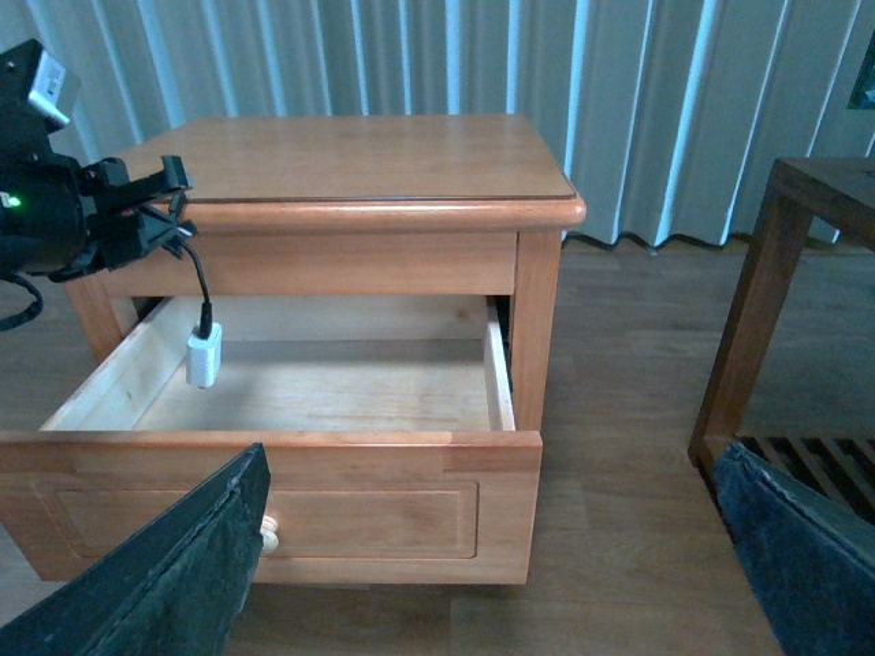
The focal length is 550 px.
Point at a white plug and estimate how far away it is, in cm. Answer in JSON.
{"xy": [205, 351], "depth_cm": 42.4}
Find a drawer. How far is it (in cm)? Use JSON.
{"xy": [375, 399], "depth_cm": 53.2}
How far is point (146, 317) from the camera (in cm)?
53.7
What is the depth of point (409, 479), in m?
0.345
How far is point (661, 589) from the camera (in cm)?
67.2
